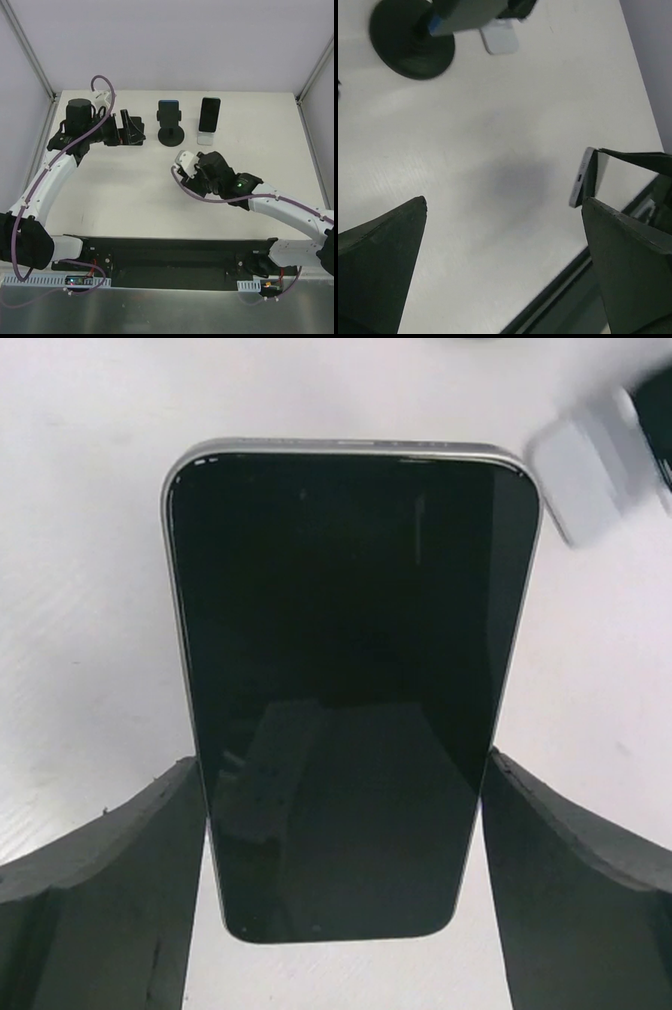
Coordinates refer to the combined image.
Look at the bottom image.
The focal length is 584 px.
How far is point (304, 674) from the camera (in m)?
0.12
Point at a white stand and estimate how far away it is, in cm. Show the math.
Location: (602, 471)
Edge pixels: (569, 413), (621, 517)
Size in pixels = √((621 − 569)² + (517 − 413)²) = 116 px
Actual size ≈ 6.6 cm
Depth = focal length × actual size / size in pixels = 584 × 6.6 / 116 = 33.2 cm
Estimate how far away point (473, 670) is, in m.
0.13
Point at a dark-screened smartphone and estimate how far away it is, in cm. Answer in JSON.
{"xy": [350, 619], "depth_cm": 11.7}
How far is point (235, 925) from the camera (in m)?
0.17
